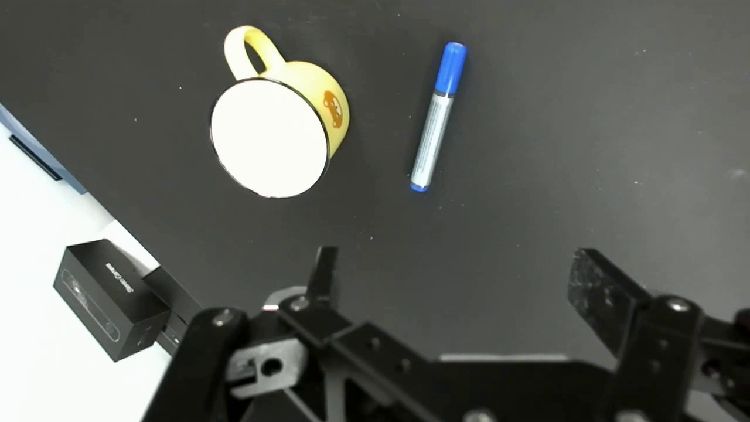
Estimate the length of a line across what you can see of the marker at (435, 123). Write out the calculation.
Real size ≈ 12.8 cm
Opposite edges: (417, 191), (457, 43)
Size in pixels = √((457 − 417)² + (191 − 43)²) = 153 px
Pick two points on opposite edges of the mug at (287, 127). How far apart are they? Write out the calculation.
Real size ≈ 8.8 cm
Opposite edges: (223, 92), (333, 153)
Size in pixels = √((333 − 223)² + (153 − 92)²) = 126 px
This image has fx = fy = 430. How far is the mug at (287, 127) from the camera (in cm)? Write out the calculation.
Depth = focal length × real size / size in pixels = 430 × 8.8 / 126 = 30.0 cm
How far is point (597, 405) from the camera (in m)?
0.08
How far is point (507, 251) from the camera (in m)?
0.43
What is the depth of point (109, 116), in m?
0.44
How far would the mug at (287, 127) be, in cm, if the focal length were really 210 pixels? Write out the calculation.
Depth = focal length × real size / size in pixels = 210 × 8.8 / 126 = 14.7 cm
